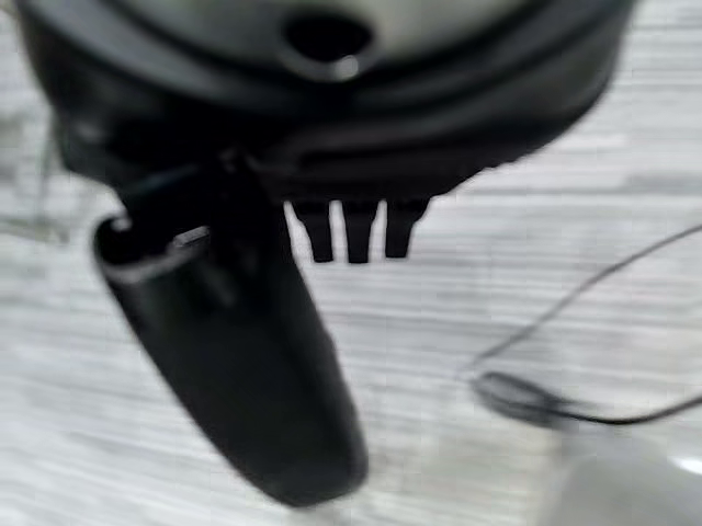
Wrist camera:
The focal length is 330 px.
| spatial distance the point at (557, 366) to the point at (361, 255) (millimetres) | 563 |
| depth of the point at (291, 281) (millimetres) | 70 |
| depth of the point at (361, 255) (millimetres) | 157 |
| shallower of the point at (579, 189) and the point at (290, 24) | point at (290, 24) |
